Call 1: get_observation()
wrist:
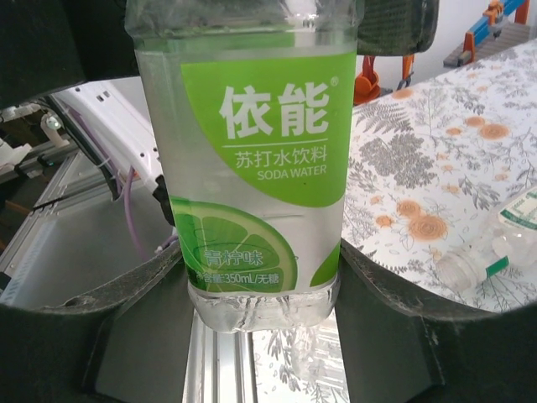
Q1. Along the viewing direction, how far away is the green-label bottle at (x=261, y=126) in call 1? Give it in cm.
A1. The camera is separated from the green-label bottle at (x=261, y=126) in call 1 by 8.2cm.

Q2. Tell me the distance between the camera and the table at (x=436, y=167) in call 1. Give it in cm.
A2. In camera coordinates, the table at (x=436, y=167) in call 1 has a depth of 50.0cm.

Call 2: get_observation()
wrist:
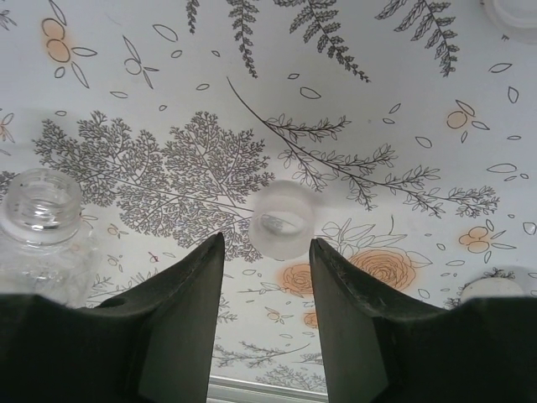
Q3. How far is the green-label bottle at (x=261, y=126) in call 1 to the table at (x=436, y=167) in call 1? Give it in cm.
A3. The distance separating the green-label bottle at (x=261, y=126) in call 1 and the table at (x=436, y=167) in call 1 is roughly 49.1cm.

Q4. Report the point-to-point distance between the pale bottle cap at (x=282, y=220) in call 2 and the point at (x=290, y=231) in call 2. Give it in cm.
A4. Taking depth into account, the pale bottle cap at (x=282, y=220) in call 2 and the point at (x=290, y=231) in call 2 are 0.9cm apart.

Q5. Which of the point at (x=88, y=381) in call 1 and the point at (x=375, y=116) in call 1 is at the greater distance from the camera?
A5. Comparing how far the point at (x=88, y=381) in call 1 and the point at (x=375, y=116) in call 1 are from the camera, the farther is the point at (x=375, y=116) in call 1.

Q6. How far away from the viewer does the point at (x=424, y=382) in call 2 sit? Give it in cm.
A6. The image puts the point at (x=424, y=382) in call 2 at a depth of 4.6cm.

